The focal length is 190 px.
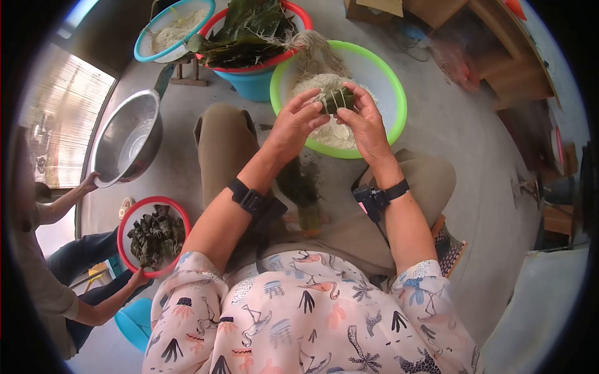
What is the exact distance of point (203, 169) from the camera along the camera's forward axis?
334 mm

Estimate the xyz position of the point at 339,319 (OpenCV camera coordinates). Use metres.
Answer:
(0.045, 0.165, 0.202)

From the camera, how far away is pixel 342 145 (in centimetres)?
54.1

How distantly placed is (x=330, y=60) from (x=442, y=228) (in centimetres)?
68.0

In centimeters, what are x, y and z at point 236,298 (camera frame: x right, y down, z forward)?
(-8.8, 14.1, 21.1)

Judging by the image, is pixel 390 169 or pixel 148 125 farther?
pixel 148 125

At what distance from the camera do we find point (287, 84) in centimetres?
48.6

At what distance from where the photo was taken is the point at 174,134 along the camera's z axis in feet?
2.482

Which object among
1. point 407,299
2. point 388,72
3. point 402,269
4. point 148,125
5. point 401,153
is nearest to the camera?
point 407,299

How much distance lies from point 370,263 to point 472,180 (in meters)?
1.198

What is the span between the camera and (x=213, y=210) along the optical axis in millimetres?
272

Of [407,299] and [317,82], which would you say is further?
[317,82]

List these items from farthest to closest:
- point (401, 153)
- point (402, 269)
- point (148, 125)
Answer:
1. point (148, 125)
2. point (401, 153)
3. point (402, 269)

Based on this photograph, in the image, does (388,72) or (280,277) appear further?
(388,72)

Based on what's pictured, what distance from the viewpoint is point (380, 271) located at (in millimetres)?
374

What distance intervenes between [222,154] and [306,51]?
0.388 metres

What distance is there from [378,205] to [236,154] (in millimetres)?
261

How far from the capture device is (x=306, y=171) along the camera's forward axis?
2.717 ft

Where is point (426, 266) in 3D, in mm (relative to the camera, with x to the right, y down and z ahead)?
(215, 135, 268)

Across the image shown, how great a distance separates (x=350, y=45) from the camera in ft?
1.427

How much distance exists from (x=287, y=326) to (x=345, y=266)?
198 mm

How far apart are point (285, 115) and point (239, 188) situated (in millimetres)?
148

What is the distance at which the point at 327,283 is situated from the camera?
23.6 centimetres
